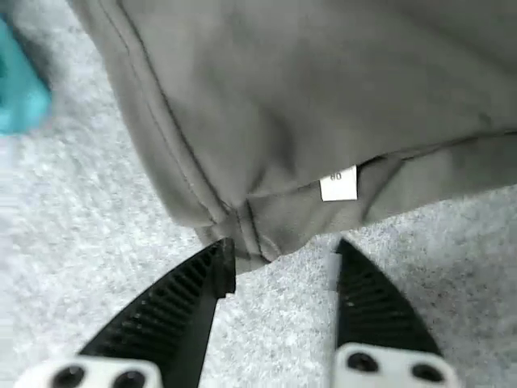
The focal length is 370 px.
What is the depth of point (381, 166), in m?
0.17
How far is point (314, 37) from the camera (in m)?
0.15
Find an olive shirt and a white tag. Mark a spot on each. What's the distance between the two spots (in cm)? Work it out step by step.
Olive shirt: pixel (283, 97), depth ≈ 16.1 cm
White tag: pixel (338, 184), depth ≈ 16.9 cm
Offset in the image plane ≈ 4.6 cm
Depth offset = 16.9 − 16.1 = 0.8 cm
Total distance = √(offset in the image plane² + depth offset²) = √(4.6² + 0.8²) = 4.7 cm
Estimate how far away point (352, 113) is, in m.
0.16
